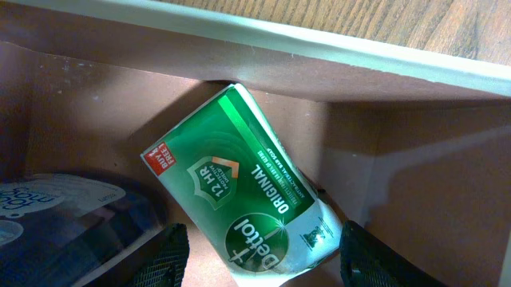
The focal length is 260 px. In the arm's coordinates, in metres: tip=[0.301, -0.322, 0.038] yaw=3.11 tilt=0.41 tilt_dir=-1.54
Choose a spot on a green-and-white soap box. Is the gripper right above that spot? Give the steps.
Green-and-white soap box: pixel (231, 187)
Going straight down, the gripper lands at: (256, 222)
Offset right in the picture ≈ -0.010 m
Offset up in the picture ≈ 0.015 m
Picture right, in the arm's axes = (cos(yaw), sin(yaw)) = (cos(3.11), sin(3.11)) = (-1.000, 0.032)
Picture up, in the arm's axes = (-sin(yaw), cos(yaw)) = (-0.032, -1.000)
Move = offset right × picture right + offset up × picture up = -0.010 × (-1.000, 0.032) + 0.015 × (-0.032, -1.000) = (0.010, -0.015) m
Goal = tip + move = (0.301, -0.322) + (0.010, -0.015) = (0.311, -0.337) m
Distance to move = √(0.010² + (-0.015)²) = 0.018 m
Lined up (within 0.02 m)? 0.018 < 0.02, so yes
